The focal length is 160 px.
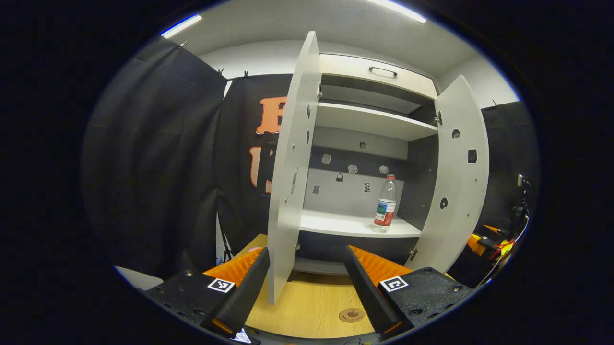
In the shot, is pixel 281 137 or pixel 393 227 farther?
pixel 393 227

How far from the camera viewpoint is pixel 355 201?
714mm

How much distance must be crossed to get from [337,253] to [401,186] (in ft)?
1.584

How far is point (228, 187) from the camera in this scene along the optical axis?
3.087ft

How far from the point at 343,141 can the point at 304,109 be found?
481mm

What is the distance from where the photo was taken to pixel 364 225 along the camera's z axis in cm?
52.0

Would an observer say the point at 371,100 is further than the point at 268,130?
No

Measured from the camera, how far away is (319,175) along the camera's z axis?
2.392ft

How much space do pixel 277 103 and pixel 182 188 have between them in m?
0.852

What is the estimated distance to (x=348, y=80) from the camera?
0.471 meters

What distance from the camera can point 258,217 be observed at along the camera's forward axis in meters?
0.976

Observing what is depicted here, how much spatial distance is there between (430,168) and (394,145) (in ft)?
0.896

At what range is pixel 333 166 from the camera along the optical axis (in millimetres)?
720

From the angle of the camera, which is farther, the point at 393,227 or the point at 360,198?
the point at 360,198

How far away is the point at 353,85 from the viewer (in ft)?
1.646

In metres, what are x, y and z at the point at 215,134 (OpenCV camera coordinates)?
(-0.618, -0.308, 0.884)

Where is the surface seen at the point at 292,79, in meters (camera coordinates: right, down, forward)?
(-0.022, -0.176, 0.204)

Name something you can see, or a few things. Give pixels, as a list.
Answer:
- round emblem (350,315)
- clear bottle (385,203)
